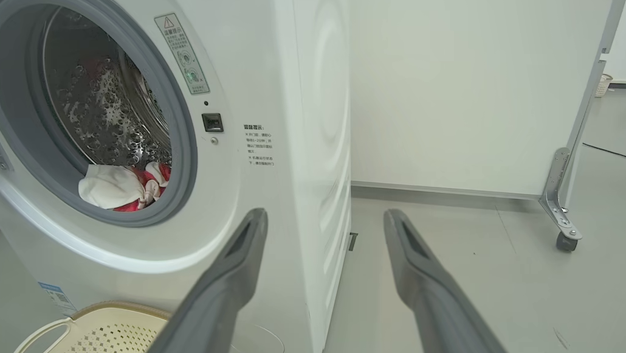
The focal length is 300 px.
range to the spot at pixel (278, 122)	31.1 cm.
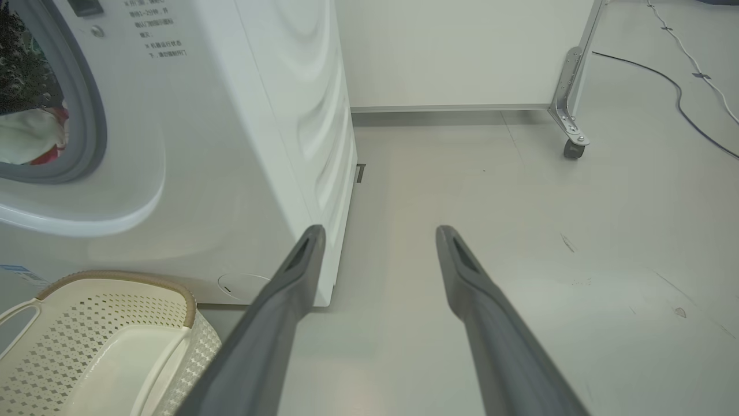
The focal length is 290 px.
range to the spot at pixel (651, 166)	69.8 cm.
